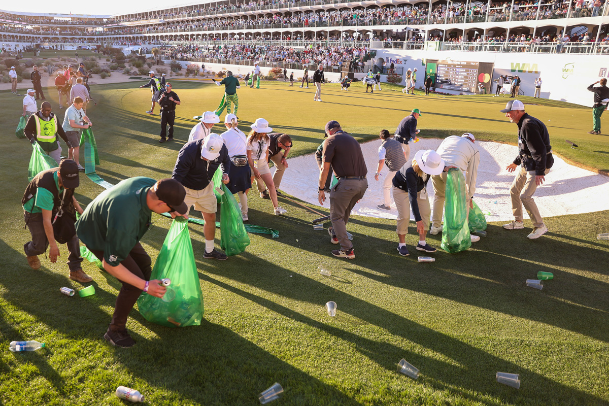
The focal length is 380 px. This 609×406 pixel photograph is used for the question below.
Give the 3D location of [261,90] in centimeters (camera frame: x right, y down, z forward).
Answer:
(-329, -863, 2944)

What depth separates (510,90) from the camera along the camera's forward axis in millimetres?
30734

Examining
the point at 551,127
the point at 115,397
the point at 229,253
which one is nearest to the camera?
the point at 115,397

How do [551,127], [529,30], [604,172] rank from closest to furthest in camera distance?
[604,172] < [551,127] < [529,30]

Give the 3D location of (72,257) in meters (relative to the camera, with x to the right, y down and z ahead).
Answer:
(-3.13, 0.73, 5.18)

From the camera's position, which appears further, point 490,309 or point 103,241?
point 490,309

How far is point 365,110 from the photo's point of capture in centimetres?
2031

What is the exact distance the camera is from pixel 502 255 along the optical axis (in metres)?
6.69

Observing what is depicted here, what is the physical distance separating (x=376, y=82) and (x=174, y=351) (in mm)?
31650

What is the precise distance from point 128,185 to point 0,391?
213 centimetres

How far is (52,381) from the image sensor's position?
11.6 feet

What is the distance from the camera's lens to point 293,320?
4.64 m

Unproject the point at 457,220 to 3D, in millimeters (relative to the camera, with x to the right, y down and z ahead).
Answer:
(2566, 294, 6430)

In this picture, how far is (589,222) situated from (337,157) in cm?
569

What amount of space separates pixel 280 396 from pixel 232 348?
817 millimetres

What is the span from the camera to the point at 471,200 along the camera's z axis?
7312 mm

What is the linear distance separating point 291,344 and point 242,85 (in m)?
33.1

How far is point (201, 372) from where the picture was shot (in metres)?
3.74

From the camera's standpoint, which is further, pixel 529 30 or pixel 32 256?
pixel 529 30

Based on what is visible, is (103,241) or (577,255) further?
(577,255)

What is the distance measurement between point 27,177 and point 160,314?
308 inches

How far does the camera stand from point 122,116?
1762 cm

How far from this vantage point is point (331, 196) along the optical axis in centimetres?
650
